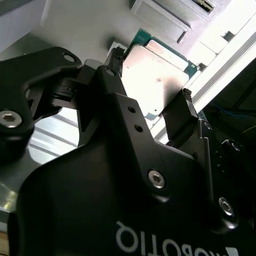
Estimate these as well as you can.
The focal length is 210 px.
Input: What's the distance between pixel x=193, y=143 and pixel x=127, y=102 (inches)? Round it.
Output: roughly 2 in
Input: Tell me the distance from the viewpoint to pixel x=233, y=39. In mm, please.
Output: roughly 216 mm
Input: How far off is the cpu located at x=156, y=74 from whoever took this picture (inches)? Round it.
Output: roughly 6 in
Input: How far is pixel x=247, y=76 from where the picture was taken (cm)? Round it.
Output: roughly 110 cm
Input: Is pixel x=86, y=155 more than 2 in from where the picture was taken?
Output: yes
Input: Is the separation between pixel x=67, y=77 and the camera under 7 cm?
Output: no
